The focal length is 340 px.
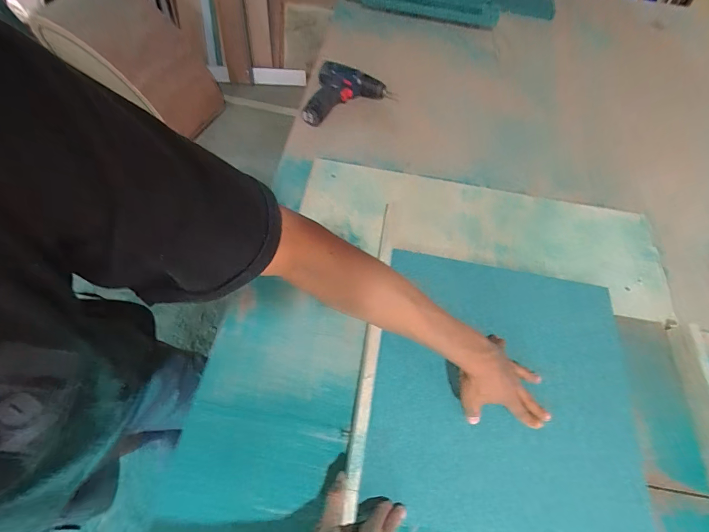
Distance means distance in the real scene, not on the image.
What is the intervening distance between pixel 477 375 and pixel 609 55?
1092 mm

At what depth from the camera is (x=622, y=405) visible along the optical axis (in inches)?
20.30

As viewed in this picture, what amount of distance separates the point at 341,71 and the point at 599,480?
2.961 ft

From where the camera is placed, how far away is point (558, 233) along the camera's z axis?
2.159 feet

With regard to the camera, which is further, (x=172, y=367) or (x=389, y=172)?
(x=389, y=172)

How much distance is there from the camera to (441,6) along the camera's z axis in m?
0.92

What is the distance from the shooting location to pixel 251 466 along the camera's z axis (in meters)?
0.47

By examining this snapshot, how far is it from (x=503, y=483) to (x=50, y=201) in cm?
57.2

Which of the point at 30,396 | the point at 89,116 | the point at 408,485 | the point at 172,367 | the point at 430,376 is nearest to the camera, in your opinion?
the point at 89,116

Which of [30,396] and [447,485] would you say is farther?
[447,485]

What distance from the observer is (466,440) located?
48.4 centimetres

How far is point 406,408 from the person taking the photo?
497 millimetres

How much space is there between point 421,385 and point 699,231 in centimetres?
73.2

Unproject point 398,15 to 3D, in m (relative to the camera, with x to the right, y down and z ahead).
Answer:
(0.135, -0.753, 1.001)

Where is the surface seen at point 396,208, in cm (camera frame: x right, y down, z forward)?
(8.3, -11.3, 65.1)

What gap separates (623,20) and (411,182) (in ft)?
2.97

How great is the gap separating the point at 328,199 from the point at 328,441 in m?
0.43

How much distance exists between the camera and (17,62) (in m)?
0.16

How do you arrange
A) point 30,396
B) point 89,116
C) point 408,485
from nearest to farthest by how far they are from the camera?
1. point 89,116
2. point 30,396
3. point 408,485

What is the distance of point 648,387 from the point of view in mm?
547

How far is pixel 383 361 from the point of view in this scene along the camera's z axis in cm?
52.0

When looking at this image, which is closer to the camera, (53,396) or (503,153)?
(53,396)

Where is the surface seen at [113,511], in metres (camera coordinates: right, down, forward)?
(-0.765, 0.780, 1.104)
